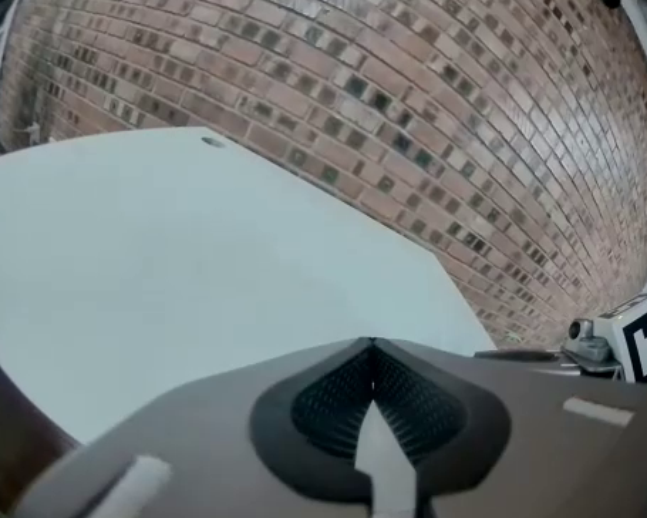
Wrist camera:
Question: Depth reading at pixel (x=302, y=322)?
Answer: ~21.4cm

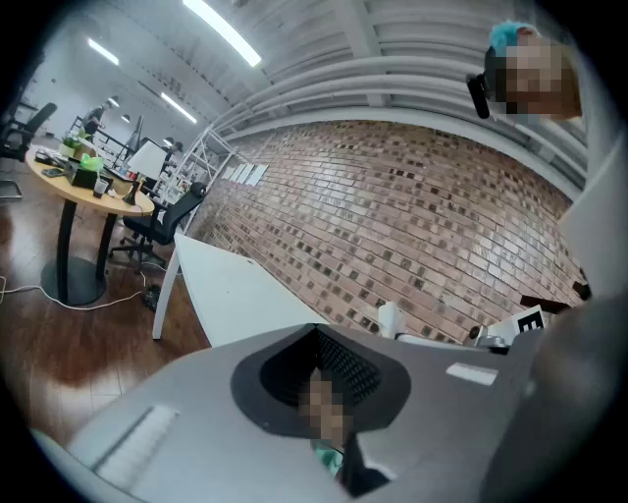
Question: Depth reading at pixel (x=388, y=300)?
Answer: ~67.0cm

